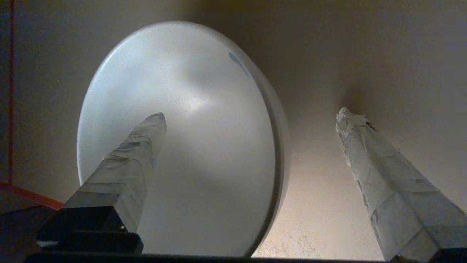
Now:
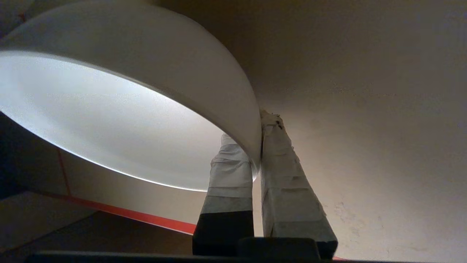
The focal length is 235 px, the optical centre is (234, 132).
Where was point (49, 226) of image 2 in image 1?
out of view
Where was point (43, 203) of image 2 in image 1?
out of view
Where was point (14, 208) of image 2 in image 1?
out of view
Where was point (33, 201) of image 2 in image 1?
out of view
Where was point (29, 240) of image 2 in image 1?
out of view
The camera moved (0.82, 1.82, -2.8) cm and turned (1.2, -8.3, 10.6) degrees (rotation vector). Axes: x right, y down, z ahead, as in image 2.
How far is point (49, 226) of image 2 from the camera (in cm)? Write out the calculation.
Same point in image 1: out of view, so can't triangulate
Depth by eye ≈ 51.9 cm
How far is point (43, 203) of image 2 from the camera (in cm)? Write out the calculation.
Same point in image 1: out of view, so can't triangulate
Depth by eye ≈ 51.0 cm
